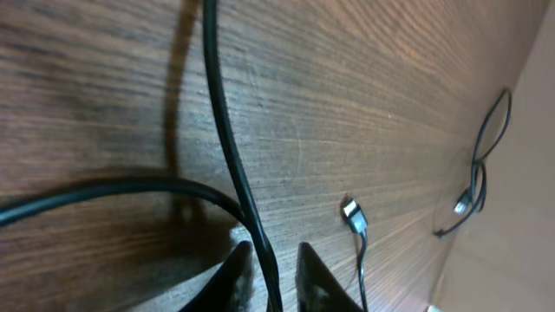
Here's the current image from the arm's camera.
pixel (288, 89) camera range - 3.7 inches
estimated depth of pixel (251, 16) - 3.0 inches
pixel (512, 121) camera distance - 18.6 inches
sensor-to-pixel (423, 133) distance - 8.1 inches
nearest pick (pixel (538, 256), pixel (144, 155)) - Pixel (144, 155)
depth of pixel (207, 186) - 3.2 inches
